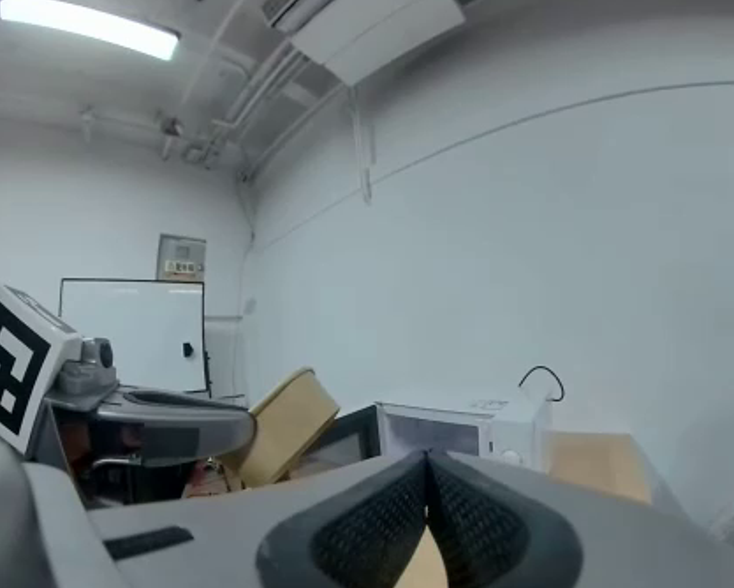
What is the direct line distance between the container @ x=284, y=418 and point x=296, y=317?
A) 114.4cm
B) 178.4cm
B) 178.4cm
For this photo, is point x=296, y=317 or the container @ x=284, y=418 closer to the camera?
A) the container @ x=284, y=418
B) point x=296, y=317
A) the container @ x=284, y=418
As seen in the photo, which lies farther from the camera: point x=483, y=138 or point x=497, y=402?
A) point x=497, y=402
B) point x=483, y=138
B) point x=483, y=138
